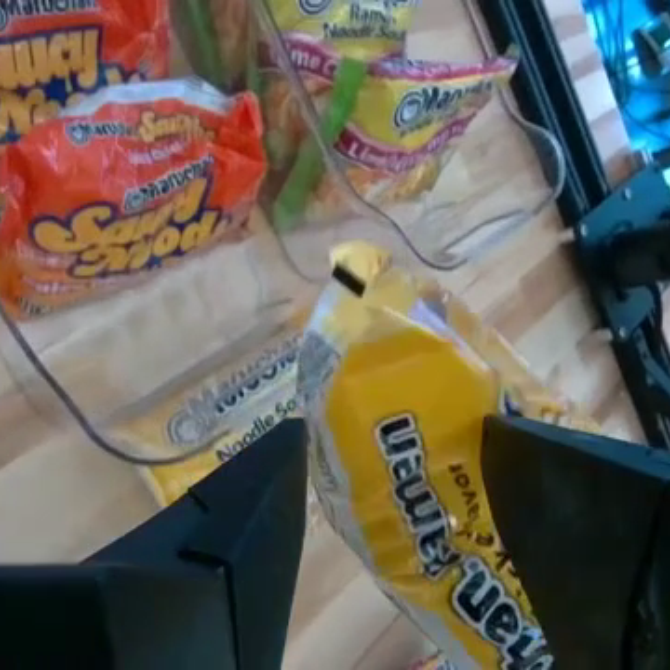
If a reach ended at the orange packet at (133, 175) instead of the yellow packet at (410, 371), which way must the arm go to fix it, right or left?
right

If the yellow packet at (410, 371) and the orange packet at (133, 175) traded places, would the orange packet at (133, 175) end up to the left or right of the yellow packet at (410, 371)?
right

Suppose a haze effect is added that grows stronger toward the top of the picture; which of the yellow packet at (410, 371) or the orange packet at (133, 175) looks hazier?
the orange packet

